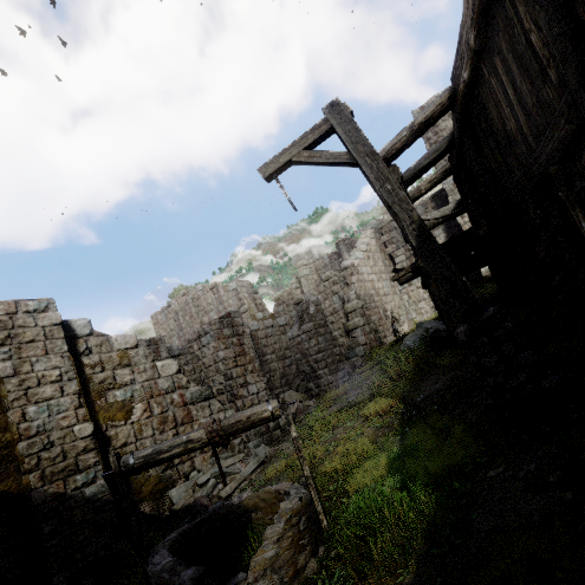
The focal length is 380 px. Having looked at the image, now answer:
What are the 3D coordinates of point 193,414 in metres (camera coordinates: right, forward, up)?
(-2.82, 10.86, -3.50)

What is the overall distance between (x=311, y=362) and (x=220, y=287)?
1426 cm

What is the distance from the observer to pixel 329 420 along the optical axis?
9569 mm

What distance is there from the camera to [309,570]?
12.5 feet

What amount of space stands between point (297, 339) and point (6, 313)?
9.87m

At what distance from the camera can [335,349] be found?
16.0 meters

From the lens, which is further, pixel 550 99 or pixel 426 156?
pixel 426 156

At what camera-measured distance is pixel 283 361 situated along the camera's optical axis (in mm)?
21266

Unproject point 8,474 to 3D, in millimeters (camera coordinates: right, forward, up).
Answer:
(-5551, 7672, -3595)

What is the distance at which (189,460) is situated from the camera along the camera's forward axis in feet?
33.5

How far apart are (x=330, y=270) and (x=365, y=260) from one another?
10.9m

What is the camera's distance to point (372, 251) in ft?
76.9

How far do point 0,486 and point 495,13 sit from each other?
459 inches

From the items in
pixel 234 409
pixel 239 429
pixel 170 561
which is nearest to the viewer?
pixel 170 561

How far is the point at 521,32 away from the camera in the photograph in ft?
16.0

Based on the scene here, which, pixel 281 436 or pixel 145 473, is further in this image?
pixel 281 436

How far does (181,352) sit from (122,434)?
7864 mm

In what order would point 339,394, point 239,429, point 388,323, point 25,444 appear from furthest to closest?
point 388,323 > point 339,394 > point 25,444 > point 239,429

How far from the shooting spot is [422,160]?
435 inches

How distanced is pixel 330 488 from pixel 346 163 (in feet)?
15.8

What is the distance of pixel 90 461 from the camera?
8406 mm

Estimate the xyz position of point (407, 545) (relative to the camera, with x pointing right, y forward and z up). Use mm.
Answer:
(966, 2965, -2131)

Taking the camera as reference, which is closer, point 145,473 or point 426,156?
point 145,473
